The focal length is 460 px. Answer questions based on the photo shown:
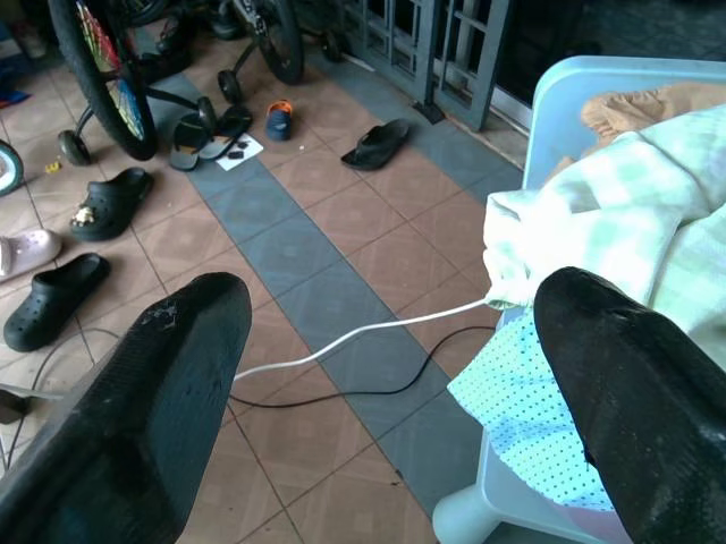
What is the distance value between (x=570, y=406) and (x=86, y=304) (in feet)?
3.836

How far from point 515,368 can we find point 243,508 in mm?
691

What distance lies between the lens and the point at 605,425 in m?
0.077

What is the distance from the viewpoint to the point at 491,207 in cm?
35.7

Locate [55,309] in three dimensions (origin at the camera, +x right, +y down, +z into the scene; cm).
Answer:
(-68.0, 8.2, 98.7)

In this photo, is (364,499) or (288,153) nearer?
(364,499)

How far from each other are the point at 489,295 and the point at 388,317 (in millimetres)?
656

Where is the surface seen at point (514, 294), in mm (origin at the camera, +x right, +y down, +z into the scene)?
(101, 15, 317)

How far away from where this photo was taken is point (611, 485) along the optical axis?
76 millimetres

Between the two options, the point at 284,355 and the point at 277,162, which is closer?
the point at 284,355

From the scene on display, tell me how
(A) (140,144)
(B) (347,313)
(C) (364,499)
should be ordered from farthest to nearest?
1. (A) (140,144)
2. (B) (347,313)
3. (C) (364,499)

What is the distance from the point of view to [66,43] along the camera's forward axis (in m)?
0.975

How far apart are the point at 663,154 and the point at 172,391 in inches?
11.51

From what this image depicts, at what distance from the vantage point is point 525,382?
313 mm

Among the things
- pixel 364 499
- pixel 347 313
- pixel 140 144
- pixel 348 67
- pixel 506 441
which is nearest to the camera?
pixel 506 441

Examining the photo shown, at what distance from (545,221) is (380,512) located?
2.311ft

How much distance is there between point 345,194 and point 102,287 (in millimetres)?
619

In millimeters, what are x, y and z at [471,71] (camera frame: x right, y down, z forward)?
(274, -535, 1220)

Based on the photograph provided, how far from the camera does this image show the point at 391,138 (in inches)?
48.61

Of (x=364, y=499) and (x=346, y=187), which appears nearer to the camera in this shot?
(x=364, y=499)

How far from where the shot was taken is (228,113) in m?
1.334

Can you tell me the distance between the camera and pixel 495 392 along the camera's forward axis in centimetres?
33.4

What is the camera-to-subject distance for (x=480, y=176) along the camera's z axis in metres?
1.202
